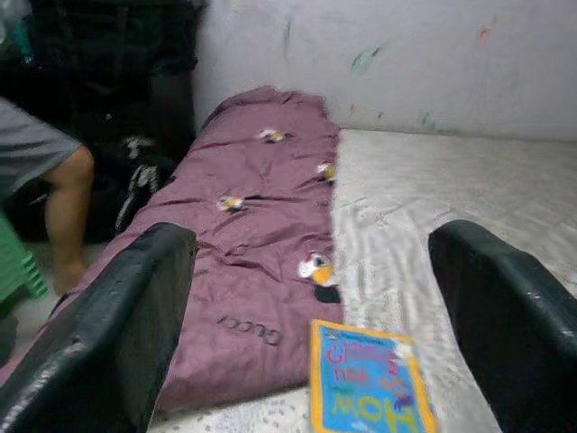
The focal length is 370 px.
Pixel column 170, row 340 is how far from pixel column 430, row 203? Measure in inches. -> ~37 inches.
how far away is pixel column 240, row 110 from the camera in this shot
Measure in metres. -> ~1.35 metres.
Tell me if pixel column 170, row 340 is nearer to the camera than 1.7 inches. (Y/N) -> N.
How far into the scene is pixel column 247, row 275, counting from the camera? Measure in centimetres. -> ~64 centimetres.
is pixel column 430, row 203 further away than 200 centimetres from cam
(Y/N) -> N.
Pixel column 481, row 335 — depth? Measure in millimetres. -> ~78 millimetres.
